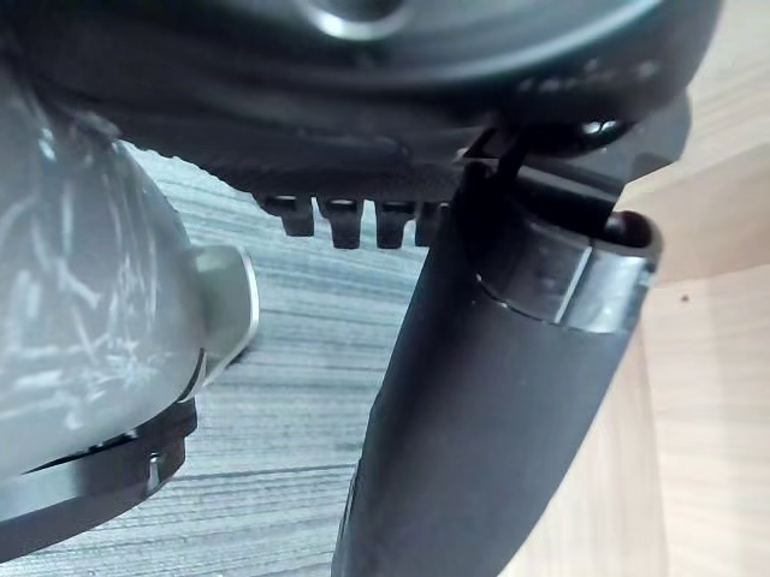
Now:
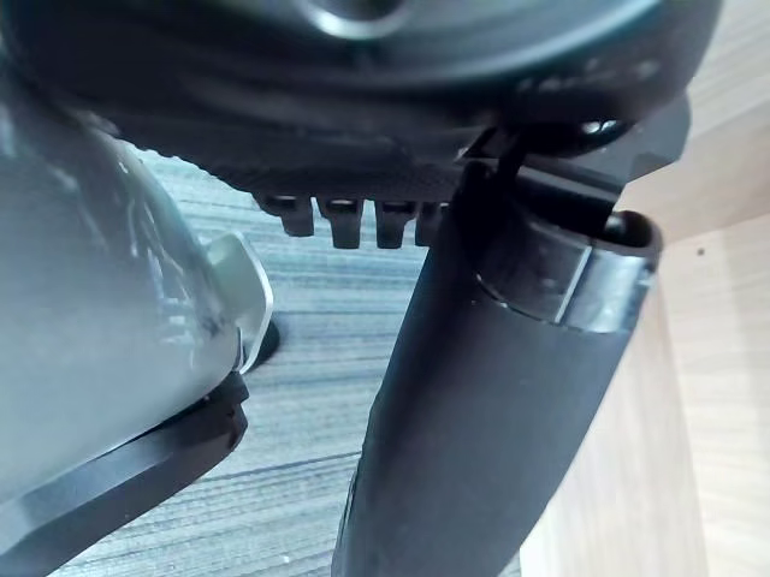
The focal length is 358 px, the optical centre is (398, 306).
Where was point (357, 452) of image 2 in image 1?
[313, 467]
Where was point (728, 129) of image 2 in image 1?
[724, 172]
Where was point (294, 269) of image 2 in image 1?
[271, 266]
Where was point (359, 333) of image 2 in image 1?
[333, 340]
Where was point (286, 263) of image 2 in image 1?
[264, 259]
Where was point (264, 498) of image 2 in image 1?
[204, 507]
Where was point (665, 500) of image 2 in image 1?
[632, 550]
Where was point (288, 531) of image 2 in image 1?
[226, 548]
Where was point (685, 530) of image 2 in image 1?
out of view
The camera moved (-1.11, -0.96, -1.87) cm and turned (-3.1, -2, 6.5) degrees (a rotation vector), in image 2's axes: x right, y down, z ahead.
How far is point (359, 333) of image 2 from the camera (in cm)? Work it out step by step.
Match in image 1: (333, 340)
Lens distortion: small
Without the rotation = (333, 340) rotated by (3.1, 2, -6.5) degrees = (349, 327)
Disparity in x = 349 - 359 = -10 px
Pixels from centre = 349 - 398 = -49 px
Depth = (focal length * move right - pixels from centre * move ahead) / disparity = (358 * (-1.11) - (-49) * (-1.87)) / (-10) = (-397.38 - 91.63) / (-10) = -489.01 / (-10) = 48.9 cm
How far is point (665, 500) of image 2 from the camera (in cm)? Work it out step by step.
Match in image 1: (632, 550)
Lens distortion: small
Without the rotation = (632, 550) rotated by (3.1, 2, -6.5) degrees = (667, 500)
Disparity in x = 667 - 665 = 2 px, too small to triangulate
Depth ≈ 58.2 cm
